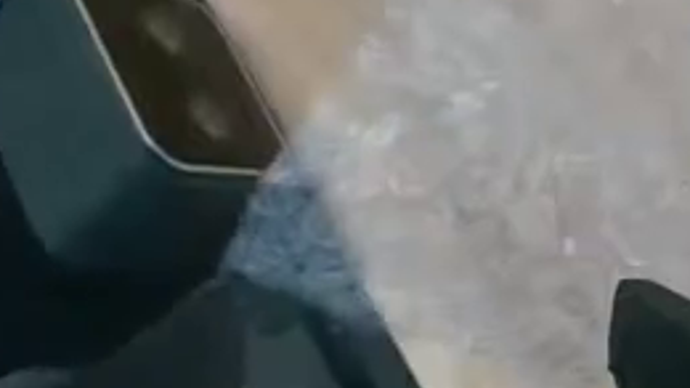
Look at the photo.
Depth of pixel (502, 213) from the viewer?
Around 6.4 in.

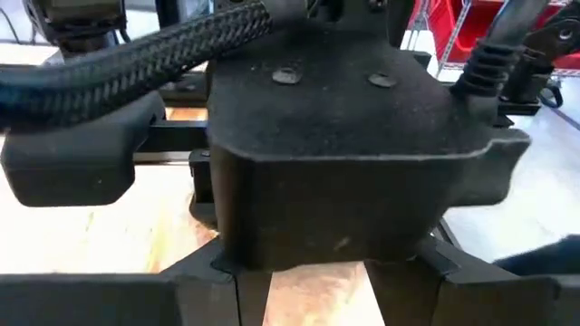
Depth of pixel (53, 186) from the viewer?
Around 3.5 in.

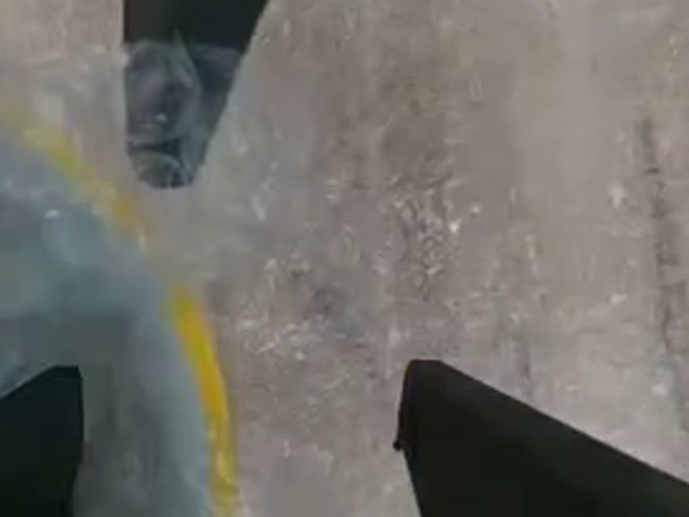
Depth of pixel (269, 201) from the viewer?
Around 7.5 in.

